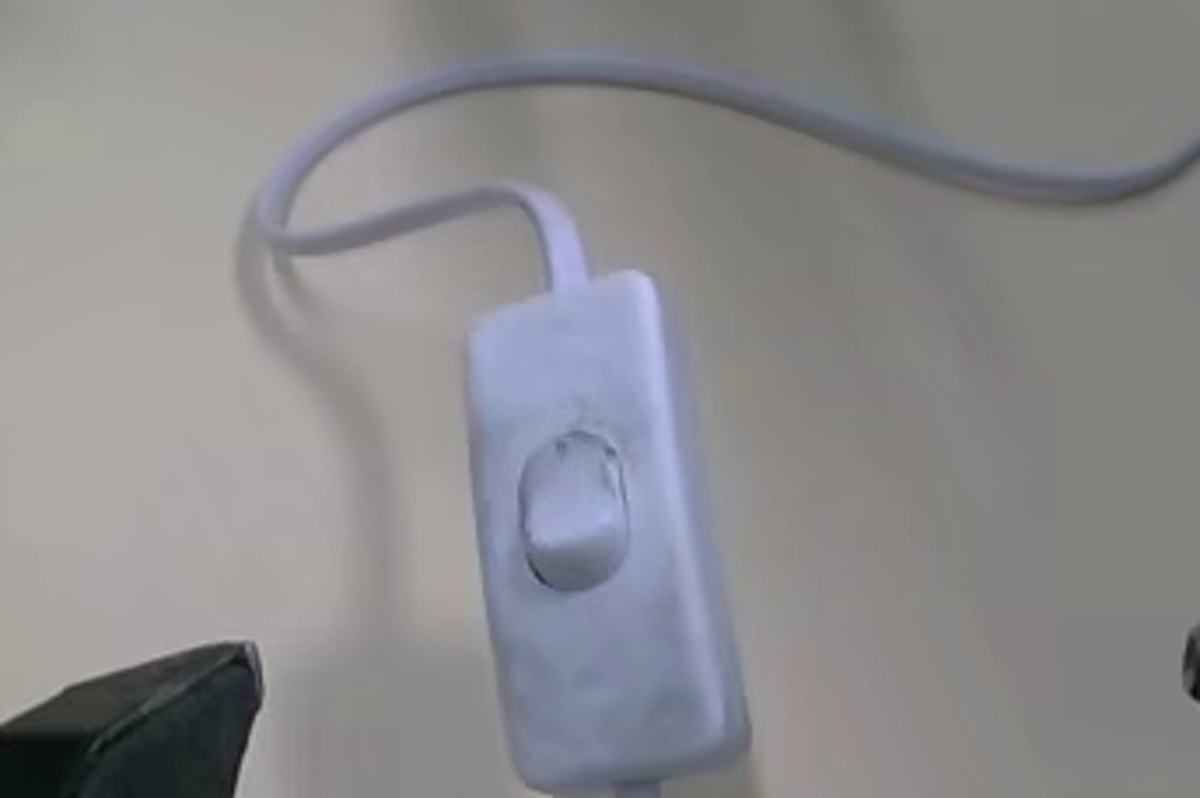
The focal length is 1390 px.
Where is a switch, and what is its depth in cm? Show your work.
Location: (600, 540)
Opposite edges: (523, 509), (627, 509)
Apparent size = 627 - 523 = 104 px
Actual size ≈ 1.2 cm
Depth = focal length · actual size / apparent size = 1390 · 1.2 / 104 = 16.0 cm
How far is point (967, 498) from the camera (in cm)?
23.2
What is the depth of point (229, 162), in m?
0.255
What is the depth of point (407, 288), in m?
0.244
